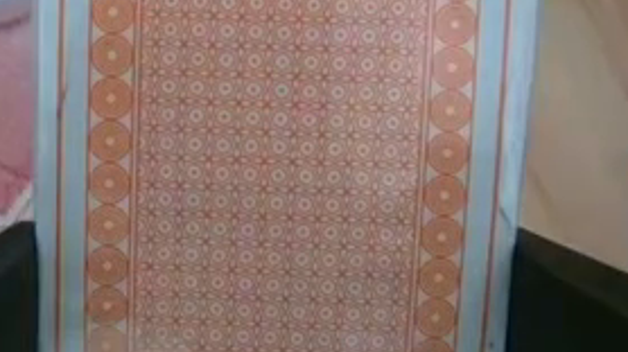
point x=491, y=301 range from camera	105 mm
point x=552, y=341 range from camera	95 mm
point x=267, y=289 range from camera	100 mm
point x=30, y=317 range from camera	92 mm
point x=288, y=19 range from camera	95 mm
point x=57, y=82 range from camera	92 mm
